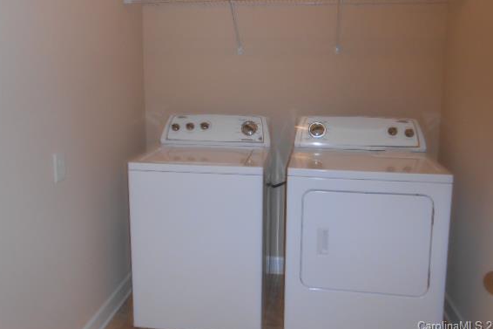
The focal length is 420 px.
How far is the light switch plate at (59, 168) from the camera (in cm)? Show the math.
Edge pixels: (58, 153), (59, 182)
Physical size ~ 12.4 cm
Size in the image = sqrt((59 - 58)**2 + (182 - 153)**2) = 29 px
Depth = focal length * physical size / size in the image = 420 * 12.4 / 29 = 179.6 cm
